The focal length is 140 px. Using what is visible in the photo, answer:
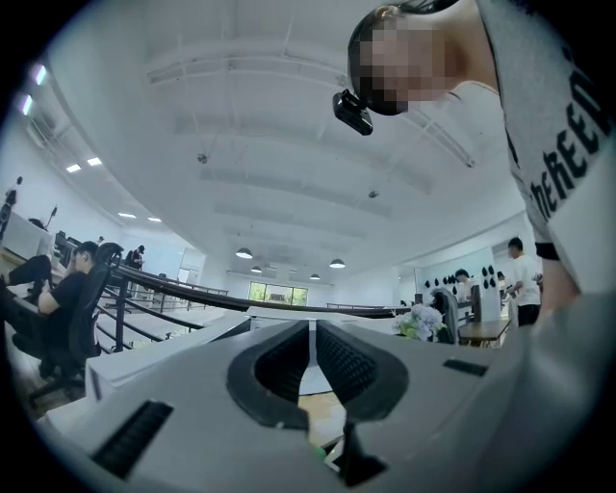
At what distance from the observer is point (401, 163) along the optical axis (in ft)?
7.815

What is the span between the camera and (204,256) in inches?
189.76

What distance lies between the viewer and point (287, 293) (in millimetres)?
6115

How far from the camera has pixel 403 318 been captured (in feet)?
1.213

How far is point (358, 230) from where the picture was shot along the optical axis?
4.781 m

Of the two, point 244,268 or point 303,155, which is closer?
point 303,155

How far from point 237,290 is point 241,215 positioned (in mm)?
3482

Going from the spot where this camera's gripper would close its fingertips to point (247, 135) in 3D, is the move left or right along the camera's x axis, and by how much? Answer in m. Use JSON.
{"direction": "left", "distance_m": 1.103}

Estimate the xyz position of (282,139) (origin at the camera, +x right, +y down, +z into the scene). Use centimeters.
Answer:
(-47.1, -189.0, 218.2)

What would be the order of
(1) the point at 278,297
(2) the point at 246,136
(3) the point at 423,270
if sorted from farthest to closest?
(1) the point at 278,297 > (3) the point at 423,270 > (2) the point at 246,136

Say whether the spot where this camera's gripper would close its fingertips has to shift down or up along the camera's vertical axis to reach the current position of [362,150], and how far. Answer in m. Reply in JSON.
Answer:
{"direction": "up", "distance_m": 1.854}

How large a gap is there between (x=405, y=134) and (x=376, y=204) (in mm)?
2012

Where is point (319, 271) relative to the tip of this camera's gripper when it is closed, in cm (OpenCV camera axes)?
(44.0, 107.8, 647.8)

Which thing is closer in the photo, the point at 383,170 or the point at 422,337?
the point at 422,337

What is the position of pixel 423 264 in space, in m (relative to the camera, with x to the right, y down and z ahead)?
(4.067, 0.632, 4.342)

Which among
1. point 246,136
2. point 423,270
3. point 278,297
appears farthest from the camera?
point 278,297

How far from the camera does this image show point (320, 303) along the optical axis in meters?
6.128

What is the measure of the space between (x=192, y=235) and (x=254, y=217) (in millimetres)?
2244

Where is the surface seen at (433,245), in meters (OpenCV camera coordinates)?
(2.974, -0.036, 2.847)

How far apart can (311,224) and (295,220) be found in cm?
52.0

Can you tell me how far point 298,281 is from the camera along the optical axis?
6374 millimetres

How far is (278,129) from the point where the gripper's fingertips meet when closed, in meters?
2.941

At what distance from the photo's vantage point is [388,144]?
2.104m

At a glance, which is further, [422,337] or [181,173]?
[181,173]

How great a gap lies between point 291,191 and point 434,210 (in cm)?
364.7

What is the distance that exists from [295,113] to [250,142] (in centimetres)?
104.2

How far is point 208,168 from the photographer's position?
2.843 metres
